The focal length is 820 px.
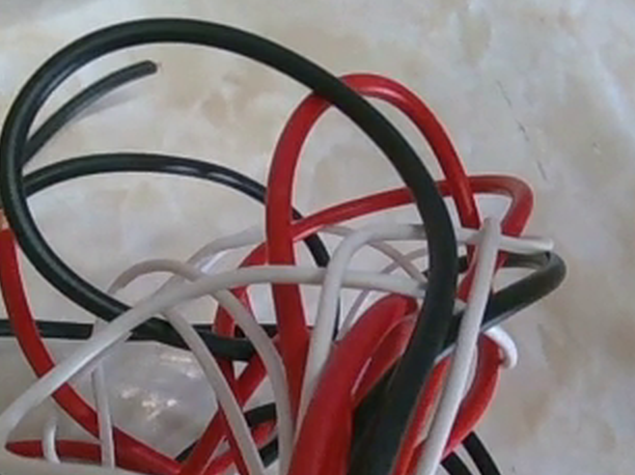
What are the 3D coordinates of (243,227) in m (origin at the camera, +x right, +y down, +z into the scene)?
(-0.018, -0.002, 0.199)

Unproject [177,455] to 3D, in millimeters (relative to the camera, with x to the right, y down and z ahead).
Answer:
(-28, 44, 160)

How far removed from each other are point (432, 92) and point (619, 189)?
3.69 inches

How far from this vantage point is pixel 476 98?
0.915ft

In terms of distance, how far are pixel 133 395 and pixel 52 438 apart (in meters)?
0.023

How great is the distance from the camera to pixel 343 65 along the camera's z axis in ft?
0.805

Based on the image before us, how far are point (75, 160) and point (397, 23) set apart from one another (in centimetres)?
13.7

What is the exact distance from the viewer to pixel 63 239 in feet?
0.557

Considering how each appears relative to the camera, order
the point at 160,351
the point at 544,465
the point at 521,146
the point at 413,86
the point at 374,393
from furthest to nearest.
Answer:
1. the point at 521,146
2. the point at 413,86
3. the point at 544,465
4. the point at 160,351
5. the point at 374,393

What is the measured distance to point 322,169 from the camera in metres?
0.223

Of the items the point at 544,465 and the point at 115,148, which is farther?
the point at 544,465

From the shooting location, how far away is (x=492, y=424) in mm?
222

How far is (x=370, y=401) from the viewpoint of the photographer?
0.073m

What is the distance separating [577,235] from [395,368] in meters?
0.224

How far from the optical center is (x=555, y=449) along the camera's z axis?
0.233m

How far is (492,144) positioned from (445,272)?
20.1 cm

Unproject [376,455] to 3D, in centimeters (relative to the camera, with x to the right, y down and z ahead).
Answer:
(0.5, 1.9, 6.8)

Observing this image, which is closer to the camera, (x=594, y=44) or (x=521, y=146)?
(x=521, y=146)

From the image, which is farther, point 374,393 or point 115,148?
point 115,148

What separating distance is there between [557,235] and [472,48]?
71mm

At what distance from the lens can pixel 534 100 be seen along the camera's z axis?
11.81 inches

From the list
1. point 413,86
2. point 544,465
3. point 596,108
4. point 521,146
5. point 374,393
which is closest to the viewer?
point 374,393

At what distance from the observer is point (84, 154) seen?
182 millimetres
